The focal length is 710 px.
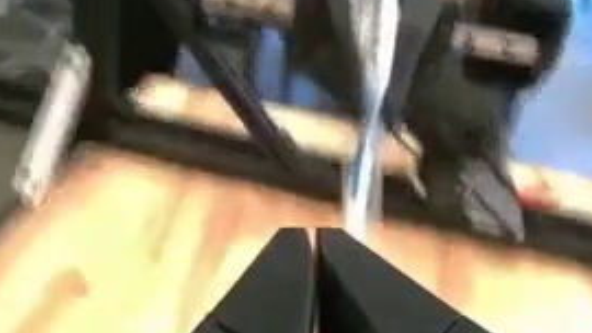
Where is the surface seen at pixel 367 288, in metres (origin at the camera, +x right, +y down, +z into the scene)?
(0.008, 0.014, 0.084)

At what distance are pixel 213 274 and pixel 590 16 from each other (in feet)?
13.18

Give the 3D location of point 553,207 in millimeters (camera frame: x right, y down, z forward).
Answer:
(262, 41, 745)

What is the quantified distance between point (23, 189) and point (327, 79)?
1.362 ft

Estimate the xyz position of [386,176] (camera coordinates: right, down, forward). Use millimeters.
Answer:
(93, 9, 752)

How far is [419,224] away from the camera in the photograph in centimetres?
71.2

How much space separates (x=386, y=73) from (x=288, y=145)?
1.351 feet

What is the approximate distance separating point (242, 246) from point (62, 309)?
0.17 m

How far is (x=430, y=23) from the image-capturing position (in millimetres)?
332

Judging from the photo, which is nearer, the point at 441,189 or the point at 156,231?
the point at 156,231

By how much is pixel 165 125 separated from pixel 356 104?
493 millimetres

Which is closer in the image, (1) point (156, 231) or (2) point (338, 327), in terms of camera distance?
(2) point (338, 327)

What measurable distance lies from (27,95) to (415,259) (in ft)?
1.48

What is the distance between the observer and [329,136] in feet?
2.73

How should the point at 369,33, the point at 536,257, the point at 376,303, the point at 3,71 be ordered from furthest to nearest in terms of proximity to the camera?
the point at 3,71 > the point at 536,257 > the point at 369,33 > the point at 376,303

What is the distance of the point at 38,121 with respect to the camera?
0.74 metres

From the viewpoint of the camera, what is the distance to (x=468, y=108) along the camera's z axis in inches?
24.95

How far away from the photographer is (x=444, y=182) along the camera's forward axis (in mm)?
703

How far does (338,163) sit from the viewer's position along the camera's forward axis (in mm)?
748

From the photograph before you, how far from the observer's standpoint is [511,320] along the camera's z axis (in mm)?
614

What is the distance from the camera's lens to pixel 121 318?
0.54 metres

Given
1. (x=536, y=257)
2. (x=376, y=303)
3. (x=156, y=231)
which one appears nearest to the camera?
(x=376, y=303)

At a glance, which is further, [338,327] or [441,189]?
[441,189]
